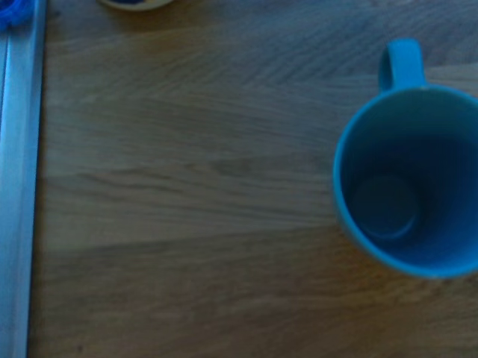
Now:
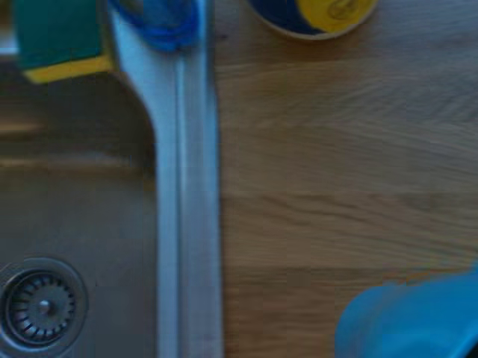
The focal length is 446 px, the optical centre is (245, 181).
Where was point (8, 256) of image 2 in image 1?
out of view
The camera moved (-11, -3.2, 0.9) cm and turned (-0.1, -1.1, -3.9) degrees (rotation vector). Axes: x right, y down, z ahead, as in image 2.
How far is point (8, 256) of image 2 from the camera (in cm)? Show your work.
Match in image 1: out of view, so can't triangulate
Depth ≈ 32.0 cm
